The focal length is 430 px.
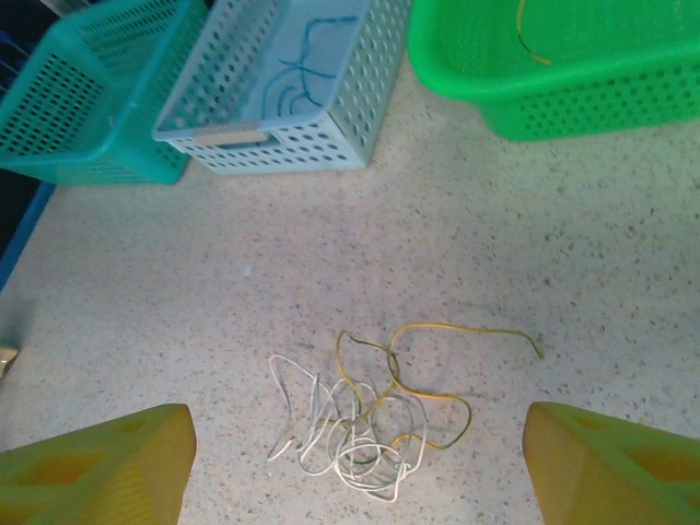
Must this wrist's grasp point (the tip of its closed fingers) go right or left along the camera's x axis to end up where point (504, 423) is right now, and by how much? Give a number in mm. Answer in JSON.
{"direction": "right", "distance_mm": 89}

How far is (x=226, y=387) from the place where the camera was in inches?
13.96

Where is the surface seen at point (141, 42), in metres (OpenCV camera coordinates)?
(-0.297, -0.318, 0.599)

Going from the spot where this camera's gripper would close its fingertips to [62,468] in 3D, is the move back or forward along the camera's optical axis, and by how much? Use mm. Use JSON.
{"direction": "back", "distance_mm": 20}

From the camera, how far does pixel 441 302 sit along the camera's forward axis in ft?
0.981

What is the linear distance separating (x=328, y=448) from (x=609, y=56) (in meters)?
0.279

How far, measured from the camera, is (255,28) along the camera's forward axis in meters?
0.503

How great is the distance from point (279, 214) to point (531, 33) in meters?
0.265

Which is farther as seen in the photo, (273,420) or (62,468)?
(273,420)

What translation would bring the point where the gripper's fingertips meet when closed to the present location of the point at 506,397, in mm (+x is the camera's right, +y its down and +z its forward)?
(92, 44, 163)

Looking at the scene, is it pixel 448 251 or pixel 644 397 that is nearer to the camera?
pixel 644 397

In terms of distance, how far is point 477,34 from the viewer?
337 millimetres

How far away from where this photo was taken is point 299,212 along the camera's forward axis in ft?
1.299

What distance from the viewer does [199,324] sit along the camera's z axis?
0.398 meters

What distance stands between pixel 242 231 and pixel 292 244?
0.225 feet

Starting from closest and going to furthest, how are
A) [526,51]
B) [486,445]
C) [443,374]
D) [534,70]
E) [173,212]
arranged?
[534,70], [486,445], [443,374], [526,51], [173,212]

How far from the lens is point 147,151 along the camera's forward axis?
0.449 m

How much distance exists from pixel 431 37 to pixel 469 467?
0.267 meters

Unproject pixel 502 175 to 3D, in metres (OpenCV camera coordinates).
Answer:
(0.112, -0.068, 0.316)

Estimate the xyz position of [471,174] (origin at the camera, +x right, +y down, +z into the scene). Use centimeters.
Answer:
(9.2, -7.1, 32.8)

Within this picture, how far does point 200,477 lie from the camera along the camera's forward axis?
13.04 inches

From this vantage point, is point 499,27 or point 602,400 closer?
point 602,400

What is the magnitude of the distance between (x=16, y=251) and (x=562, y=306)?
756 millimetres

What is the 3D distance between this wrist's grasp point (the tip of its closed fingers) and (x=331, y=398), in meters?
0.223

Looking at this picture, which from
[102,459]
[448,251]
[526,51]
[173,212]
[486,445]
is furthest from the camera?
[173,212]

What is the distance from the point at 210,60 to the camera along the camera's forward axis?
1.488 ft

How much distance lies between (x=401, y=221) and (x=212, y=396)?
0.214 m
